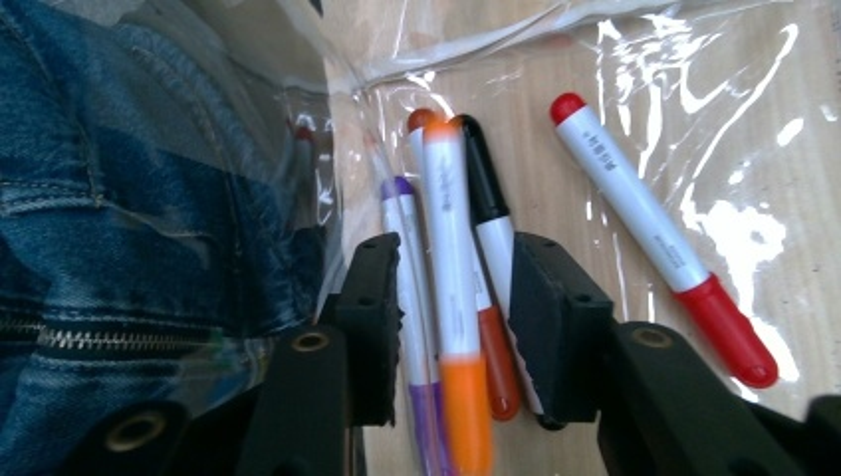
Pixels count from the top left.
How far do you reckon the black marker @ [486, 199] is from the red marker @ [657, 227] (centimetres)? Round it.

7 cm

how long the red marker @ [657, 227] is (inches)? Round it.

5 in

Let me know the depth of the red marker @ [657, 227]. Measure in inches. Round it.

7 in

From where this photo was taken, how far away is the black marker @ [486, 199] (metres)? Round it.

0.17 m

